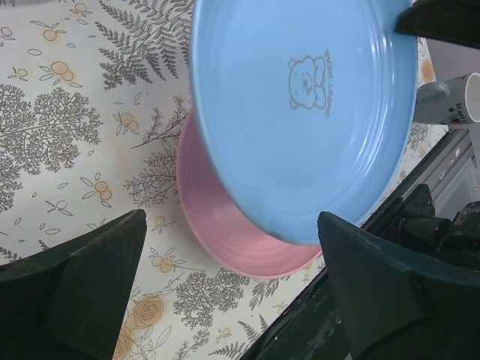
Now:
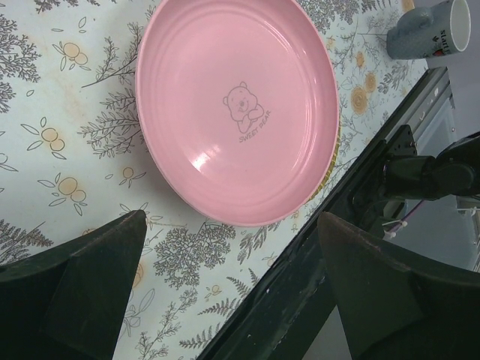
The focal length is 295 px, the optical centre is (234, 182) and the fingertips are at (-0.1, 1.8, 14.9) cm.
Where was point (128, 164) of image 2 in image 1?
[161, 213]
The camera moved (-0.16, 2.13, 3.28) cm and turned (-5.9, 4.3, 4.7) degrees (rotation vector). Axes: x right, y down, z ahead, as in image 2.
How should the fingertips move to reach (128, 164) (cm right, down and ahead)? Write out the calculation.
Same point in image 1: (161, 213)
Lens distortion: small
Corrected for the turn = (161, 213) rotated by (5.9, -4.3, -4.7) degrees = (139, 190)
Shift in y = 190 - 164 = 26 px
Pixels from centre = 190 - 182 = 8 px
Depth = (focal length · move down - pixels from centre · move ahead) / shift = (295 · 2.13 - 8 · 3.28) / 26 = (628.35 - 26.24) / 26 = 602.11 / 26 = 23.2 cm
Right of the camera = (x - centre x) · depth / focal length = (128 - 234) · 23.2 / 295 = -8.3 cm
Down from the camera = (y - centre y) · depth / focal length = (164 - 182) · 23.2 / 295 = -1.4 cm
Offset = (right, down, depth) - fingertips = (-8.3, -1.4, 23.2) - (-0.1, 1.8, 14.9) = (-8.2, -3.2, 8.3) cm
Between the fingers? no
